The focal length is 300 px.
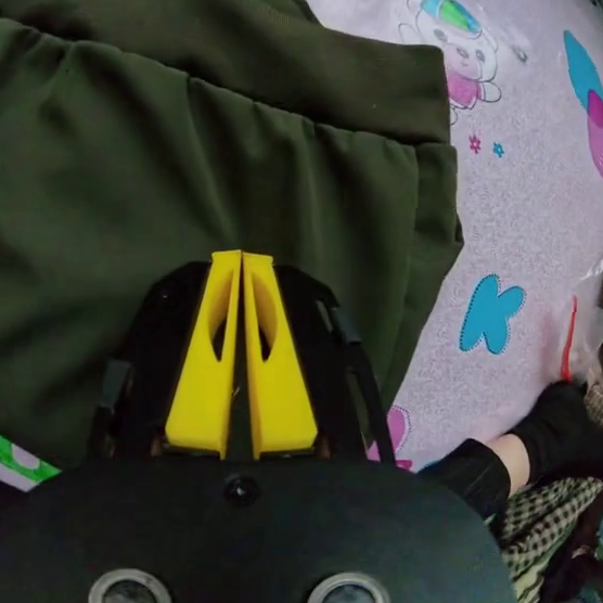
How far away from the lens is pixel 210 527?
4.3 cm

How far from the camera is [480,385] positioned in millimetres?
256

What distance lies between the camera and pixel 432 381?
23.5 cm

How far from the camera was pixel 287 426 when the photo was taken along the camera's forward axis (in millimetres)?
67

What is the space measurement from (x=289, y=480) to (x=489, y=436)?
0.333 m

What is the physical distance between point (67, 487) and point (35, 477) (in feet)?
0.902

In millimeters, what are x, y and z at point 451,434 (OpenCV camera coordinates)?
(145, 128, 265)

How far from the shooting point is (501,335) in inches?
9.66

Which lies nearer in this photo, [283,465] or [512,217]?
[283,465]

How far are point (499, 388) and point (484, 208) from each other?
17.3 centimetres

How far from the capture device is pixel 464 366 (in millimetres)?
241

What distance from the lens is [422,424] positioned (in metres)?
0.248

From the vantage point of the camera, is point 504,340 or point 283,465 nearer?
point 283,465

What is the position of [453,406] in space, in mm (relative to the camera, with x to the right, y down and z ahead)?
(137, 95, 253)

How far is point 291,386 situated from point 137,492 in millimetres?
42

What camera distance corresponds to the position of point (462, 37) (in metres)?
0.168

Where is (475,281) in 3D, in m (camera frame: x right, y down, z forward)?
(0.136, -0.011, 0.220)

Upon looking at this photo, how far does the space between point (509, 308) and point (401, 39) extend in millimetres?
229

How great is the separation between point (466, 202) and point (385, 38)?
0.129m

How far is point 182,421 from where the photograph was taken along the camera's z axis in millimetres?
62
